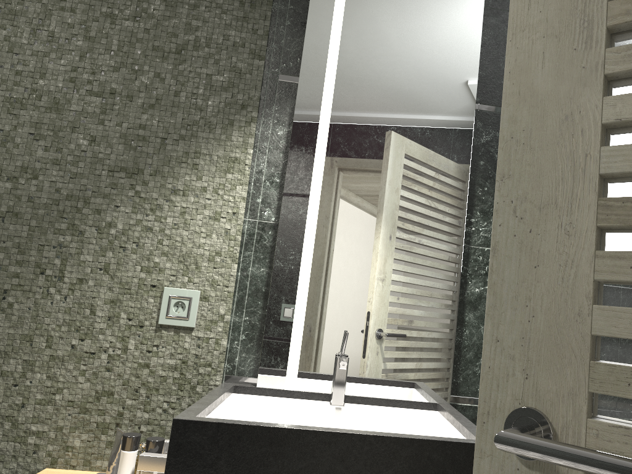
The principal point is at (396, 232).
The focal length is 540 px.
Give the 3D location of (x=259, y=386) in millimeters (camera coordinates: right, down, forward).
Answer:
(-471, 526, 1847)

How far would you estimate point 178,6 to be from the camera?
2034 mm

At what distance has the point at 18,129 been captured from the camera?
1.91 metres

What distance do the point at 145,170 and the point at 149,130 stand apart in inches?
5.9

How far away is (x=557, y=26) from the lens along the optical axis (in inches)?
29.1

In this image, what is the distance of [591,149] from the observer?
68 cm

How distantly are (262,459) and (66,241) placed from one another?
1.14 meters

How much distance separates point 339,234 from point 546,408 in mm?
1368

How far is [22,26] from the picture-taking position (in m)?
1.96

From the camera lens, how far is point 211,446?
127 cm

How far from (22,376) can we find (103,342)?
0.89ft

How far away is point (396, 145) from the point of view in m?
2.02

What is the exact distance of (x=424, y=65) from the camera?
2.08 metres

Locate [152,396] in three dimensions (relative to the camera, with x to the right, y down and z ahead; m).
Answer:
(-0.83, 0.56, 1.84)

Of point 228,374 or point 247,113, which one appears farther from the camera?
point 247,113

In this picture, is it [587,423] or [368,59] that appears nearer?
[587,423]

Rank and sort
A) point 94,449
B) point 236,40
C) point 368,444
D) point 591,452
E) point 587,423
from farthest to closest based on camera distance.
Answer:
point 236,40, point 94,449, point 368,444, point 587,423, point 591,452

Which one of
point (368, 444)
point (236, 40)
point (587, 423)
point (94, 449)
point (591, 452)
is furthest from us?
point (236, 40)

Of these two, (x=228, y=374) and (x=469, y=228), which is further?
(x=469, y=228)

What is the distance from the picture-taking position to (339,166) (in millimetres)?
1984

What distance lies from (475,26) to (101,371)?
1.86 meters

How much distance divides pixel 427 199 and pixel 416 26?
686 millimetres

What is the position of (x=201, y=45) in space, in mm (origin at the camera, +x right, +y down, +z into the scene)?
(-734, -706, 2029)
